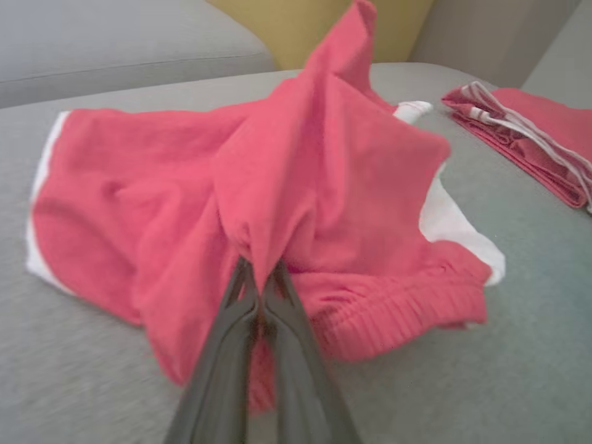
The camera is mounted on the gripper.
Comparing how far the spot at (507, 381) and the spot at (541, 287) are from the camera, the nearer is the spot at (507, 381).
Seen from the camera, of the spot at (470, 426) and the spot at (429, 307) the further one is the spot at (470, 426).
The distance from the camera to the spot at (311, 154) is 0.135 m.
distance from the spot at (541, 287) to the spot at (470, 426) is roughly 0.123 m
The depth of the spot at (579, 167) is 0.303 m.
The photo places the spot at (423, 353) at a depth of 0.161 m.
The straight-line distance between the spot at (429, 307) and the spot at (311, 154) is 0.076 m.
